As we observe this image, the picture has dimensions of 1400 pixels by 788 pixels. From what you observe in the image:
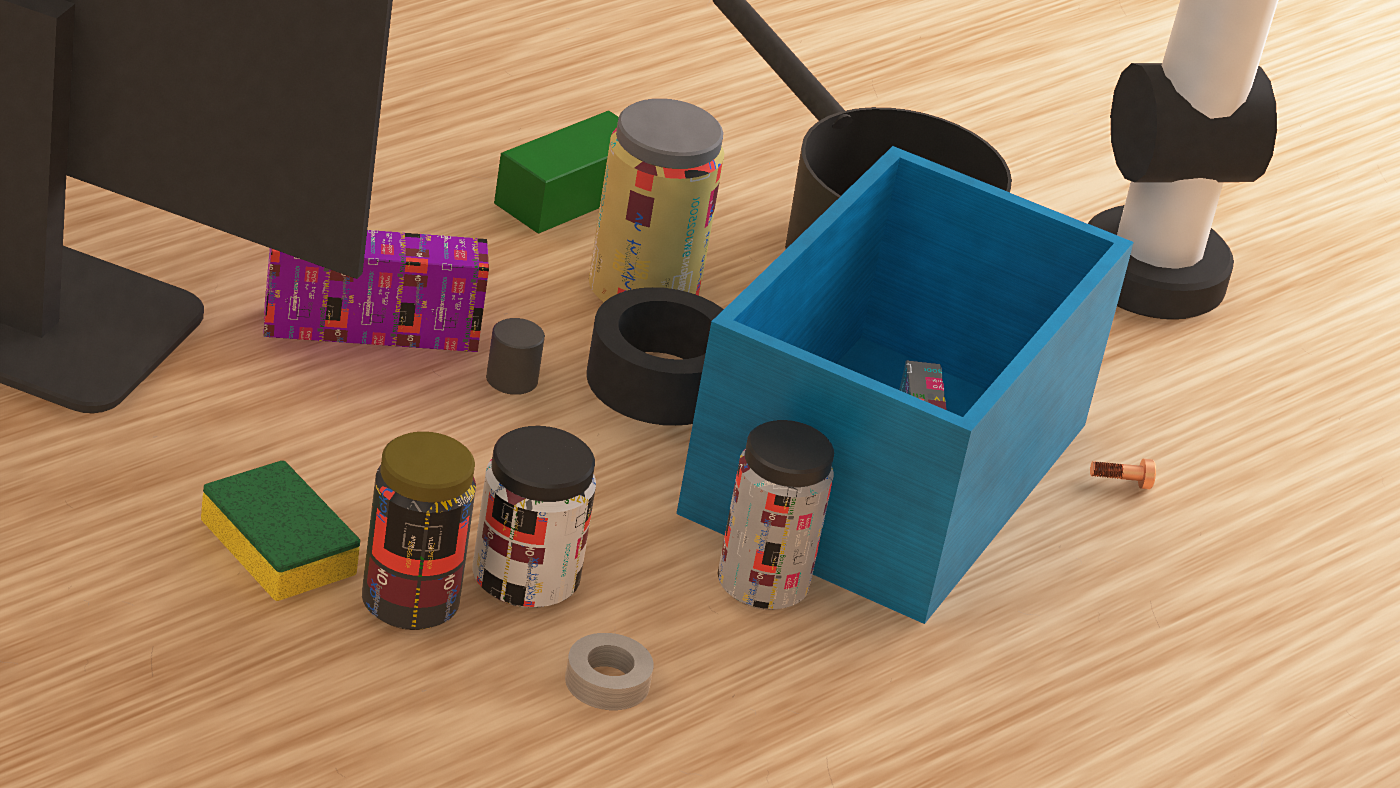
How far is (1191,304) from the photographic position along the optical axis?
279.4 cm

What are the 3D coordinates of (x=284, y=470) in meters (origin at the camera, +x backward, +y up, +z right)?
(-2.416, -0.053, -0.290)

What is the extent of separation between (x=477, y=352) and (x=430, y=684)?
0.389 m

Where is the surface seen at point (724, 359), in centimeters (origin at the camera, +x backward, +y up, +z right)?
(-240.8, 2.4, 1.7)

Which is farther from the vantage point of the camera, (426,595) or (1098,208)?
(1098,208)

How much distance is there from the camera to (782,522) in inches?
93.26

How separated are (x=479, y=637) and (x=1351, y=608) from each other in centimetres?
64.8

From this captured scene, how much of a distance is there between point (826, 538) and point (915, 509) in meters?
0.081

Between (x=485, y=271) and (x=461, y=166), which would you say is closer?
(x=485, y=271)

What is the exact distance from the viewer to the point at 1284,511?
2610 millimetres

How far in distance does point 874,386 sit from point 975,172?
497mm

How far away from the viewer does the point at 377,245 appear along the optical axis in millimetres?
2578

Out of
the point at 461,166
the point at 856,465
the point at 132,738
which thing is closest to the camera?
the point at 132,738

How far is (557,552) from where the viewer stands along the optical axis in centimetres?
235.3

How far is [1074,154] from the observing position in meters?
2.993

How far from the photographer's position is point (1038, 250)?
2.594m

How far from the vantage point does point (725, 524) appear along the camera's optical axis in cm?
247.8
